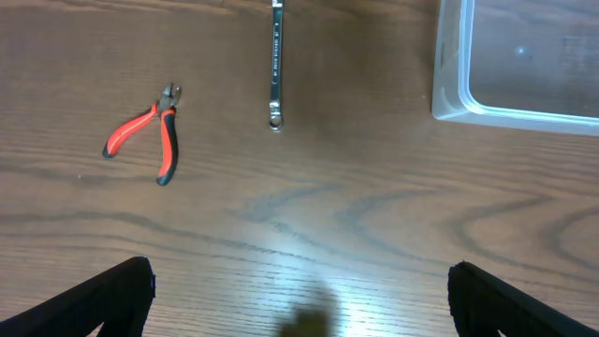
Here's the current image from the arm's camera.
Input: Which side of the pliers located at x=163, y=109, right or left from the camera's view, can a gripper come in from sideways with no risk of bumping the silver wrench located at x=275, y=123?
Output: Left.
Input: If the silver wrench located at x=275, y=123 were pulled directly toward the pliers located at x=163, y=109, would it move to the left or right in the image?
Output: Left.
